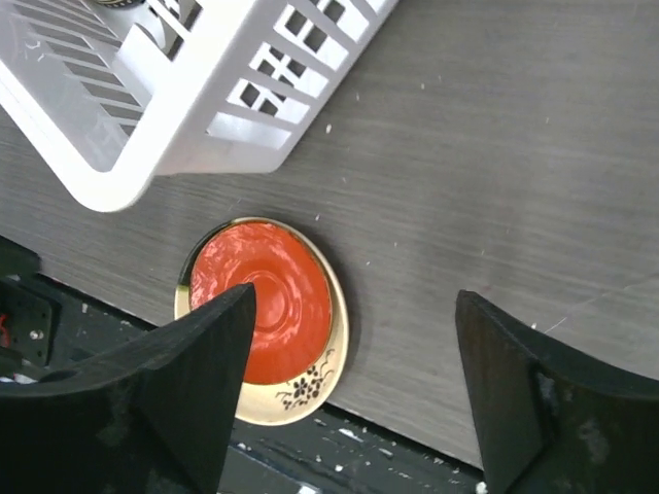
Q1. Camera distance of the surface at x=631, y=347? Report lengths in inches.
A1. 9.1in

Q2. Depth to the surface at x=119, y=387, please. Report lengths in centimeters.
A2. 7.1cm

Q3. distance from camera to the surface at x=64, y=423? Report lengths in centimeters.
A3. 5.8cm

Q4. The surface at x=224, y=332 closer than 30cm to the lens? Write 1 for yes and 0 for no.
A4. 1

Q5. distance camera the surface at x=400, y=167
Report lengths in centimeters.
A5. 28.7cm

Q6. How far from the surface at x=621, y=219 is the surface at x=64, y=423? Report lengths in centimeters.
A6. 26.2cm

